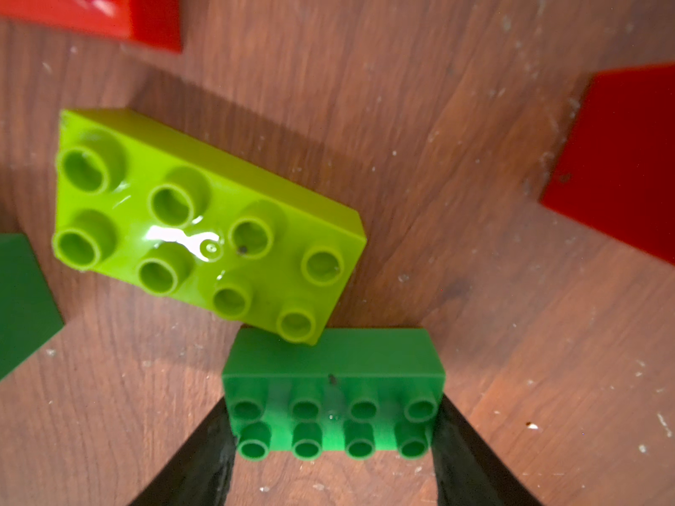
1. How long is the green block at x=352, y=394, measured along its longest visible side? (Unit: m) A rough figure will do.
0.06 m
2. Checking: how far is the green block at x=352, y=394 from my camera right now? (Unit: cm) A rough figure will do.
8 cm
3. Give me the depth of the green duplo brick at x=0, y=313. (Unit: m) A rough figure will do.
0.07 m
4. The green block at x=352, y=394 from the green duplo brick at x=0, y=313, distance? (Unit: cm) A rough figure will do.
9 cm
